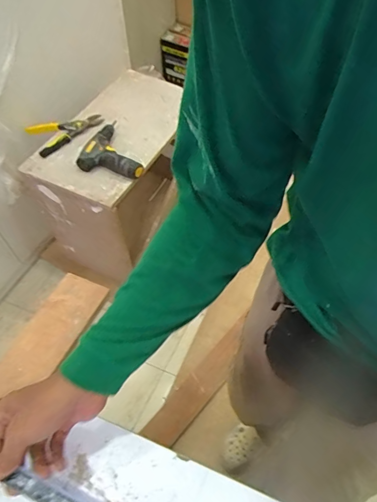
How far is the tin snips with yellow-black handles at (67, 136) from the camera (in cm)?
120.9
